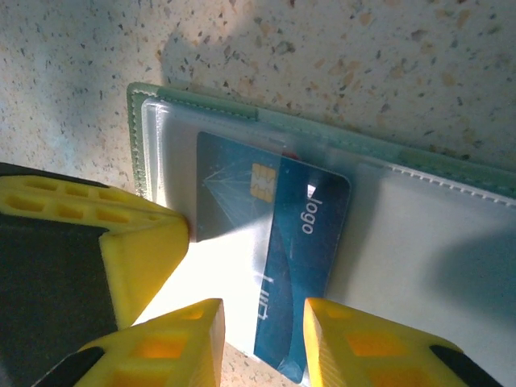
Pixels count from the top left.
how far in front of the tool tip is the blue credit card at <260, 181>, along the approach
Tell me briefly. -> 2.5 cm along the approach axis.
Sighting down the gripper, is the blue credit card at <260, 181> within 1.4 cm of that line? Answer yes or no. -> No
wrist camera: gripper needs up or down to point at the card holder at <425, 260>? Answer in a sentence. -> Head up to aim at the card holder.
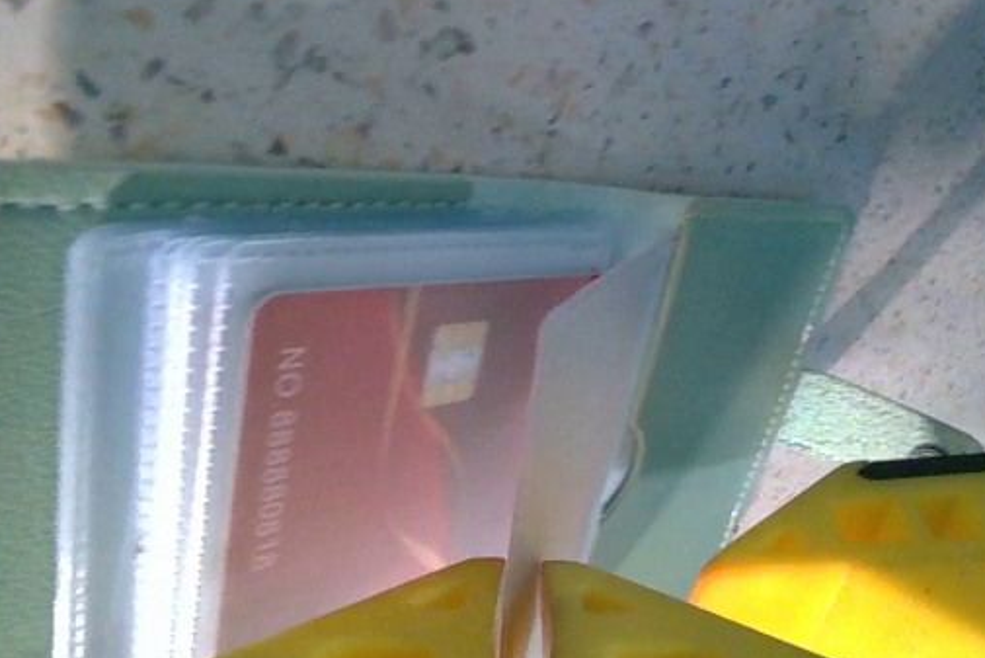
how far in front of the tool tip is the wallet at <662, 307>, along the approach
Tell me briefly. -> 4.7 cm along the approach axis.
wrist camera: gripper needs up or down to point at the wallet? Answer in a sentence. -> Head up to aim at the wallet.
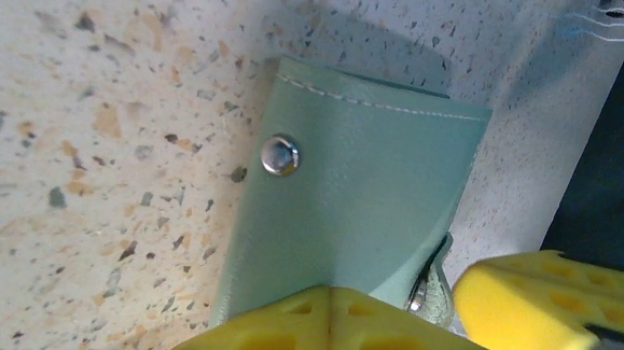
wrist camera: gripper needs up or down to point at the round metal snap at <280, 157>? Answer in a sentence. -> Head up to aim at the round metal snap at <280, 157>.
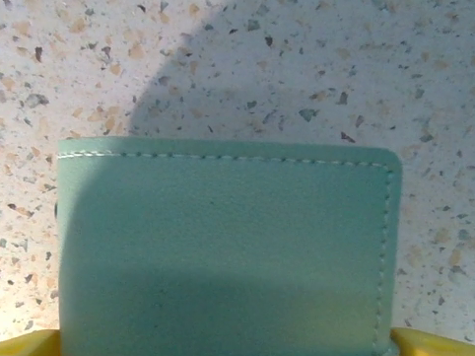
wrist camera: gripper needs up or down to point at the wallet? Answer in a sentence. -> Head up to aim at the wallet.
